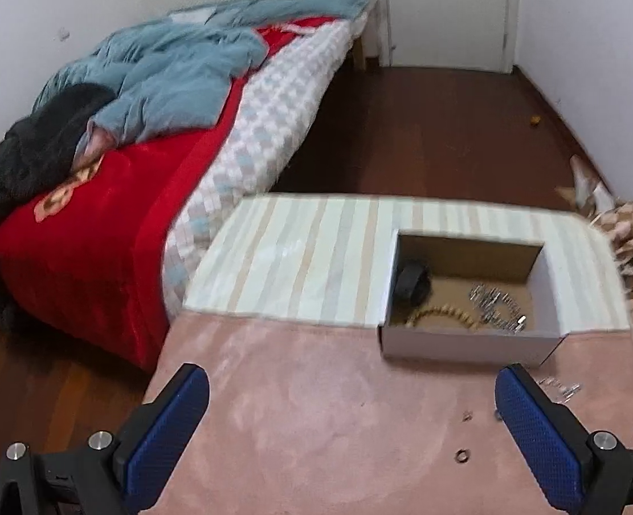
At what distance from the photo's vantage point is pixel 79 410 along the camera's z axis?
0.797m

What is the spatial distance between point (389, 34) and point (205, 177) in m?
2.017

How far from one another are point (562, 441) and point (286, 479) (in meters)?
0.293

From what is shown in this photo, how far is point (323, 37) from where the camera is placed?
3.909ft

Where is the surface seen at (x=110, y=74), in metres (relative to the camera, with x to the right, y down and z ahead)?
(-0.672, -0.578, 0.862)

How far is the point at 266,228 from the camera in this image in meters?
0.518

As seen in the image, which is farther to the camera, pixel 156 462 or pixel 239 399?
pixel 239 399

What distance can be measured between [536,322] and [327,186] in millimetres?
1032

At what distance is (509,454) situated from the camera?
258 mm

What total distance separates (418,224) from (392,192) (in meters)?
0.769

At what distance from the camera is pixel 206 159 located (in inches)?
23.76

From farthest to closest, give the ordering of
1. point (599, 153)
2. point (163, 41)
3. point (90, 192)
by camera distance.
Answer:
point (599, 153) > point (163, 41) > point (90, 192)

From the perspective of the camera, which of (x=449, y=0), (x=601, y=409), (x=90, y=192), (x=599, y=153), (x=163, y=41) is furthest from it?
(x=449, y=0)

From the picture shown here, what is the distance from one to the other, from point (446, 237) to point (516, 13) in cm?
227.1

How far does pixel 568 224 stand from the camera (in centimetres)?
41.9

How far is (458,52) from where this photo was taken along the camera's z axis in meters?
1.920

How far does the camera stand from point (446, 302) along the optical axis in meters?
0.385

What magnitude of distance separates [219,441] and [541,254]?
405 millimetres

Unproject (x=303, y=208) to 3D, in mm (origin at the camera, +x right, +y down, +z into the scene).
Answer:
(-20, -75, 532)

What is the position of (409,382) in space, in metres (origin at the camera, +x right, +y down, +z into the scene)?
(0.093, 0.128, 0.331)

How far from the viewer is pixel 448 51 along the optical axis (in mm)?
1934

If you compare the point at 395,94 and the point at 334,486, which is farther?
the point at 395,94
